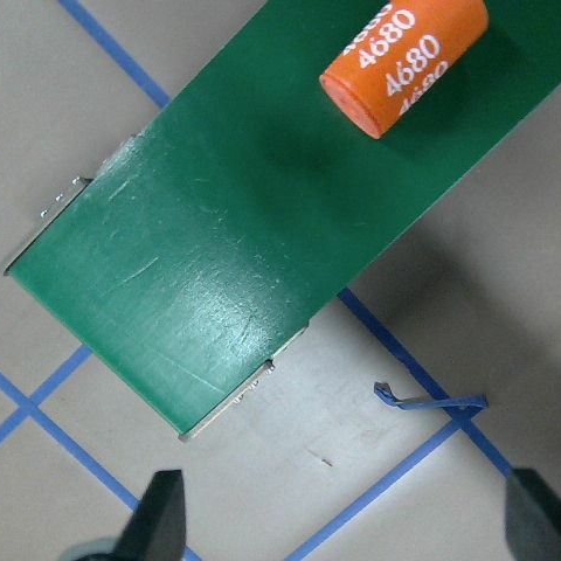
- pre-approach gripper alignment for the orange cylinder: right 0.040 metres, then up 0.165 metres
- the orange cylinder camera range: 0.266 metres
